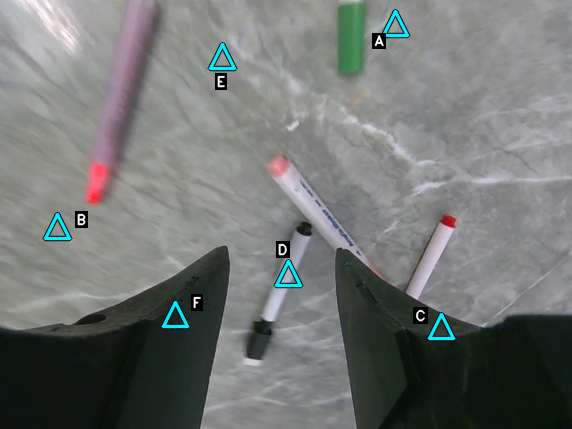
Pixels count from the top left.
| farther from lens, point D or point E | Point D |
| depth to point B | 19.1 centimetres |
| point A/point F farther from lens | Point A |
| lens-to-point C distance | 7.0 centimetres |
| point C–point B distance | 20.1 centimetres |
